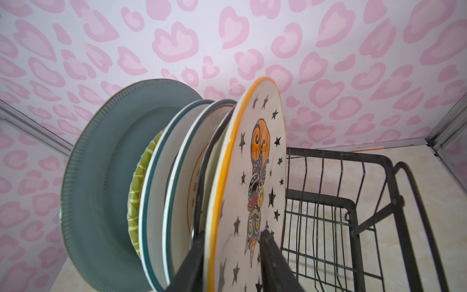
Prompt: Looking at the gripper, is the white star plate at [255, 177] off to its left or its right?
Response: Right.

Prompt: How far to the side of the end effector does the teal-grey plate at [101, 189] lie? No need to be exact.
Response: 104 mm to the left.

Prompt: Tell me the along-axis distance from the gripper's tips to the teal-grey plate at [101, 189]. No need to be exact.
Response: 43 mm.

